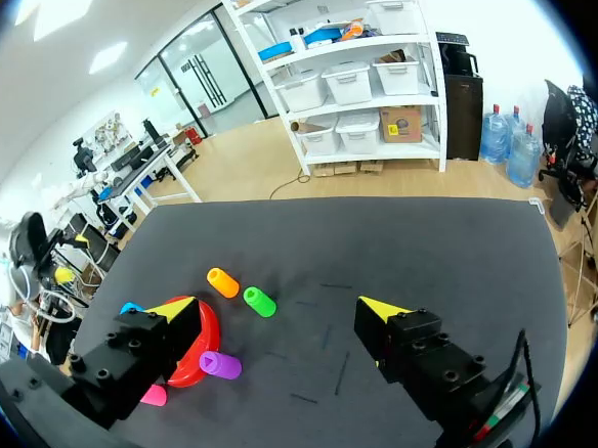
Q: If I'm looking through this camera, how far away is the surface at <270, 113>?
a: 1433 centimetres
b: 686 centimetres
c: 329 centimetres
d: 2991 centimetres
A: c: 329 centimetres
Q: Is the surface at <239, 135> set back farther from the camera than the surface at <163, 200>?
a: Yes
b: No
A: a: Yes
Q: So how far away from us is the surface at <184, 71> in this picture?
a: 286 centimetres
b: 148 centimetres
A: a: 286 centimetres
Q: which is nearer, the surface at <263, 64> or the surface at <177, 202>
a: the surface at <177, 202>
b: the surface at <263, 64>
A: b: the surface at <263, 64>
Q: How much distance separates the camera from the surface at <310, 240>?
a: 25 centimetres
b: 36 centimetres
A: b: 36 centimetres
Q: How far is it from the surface at <177, 202> over to the surface at <239, 135>?
a: 149 centimetres
b: 74 centimetres
A: a: 149 centimetres
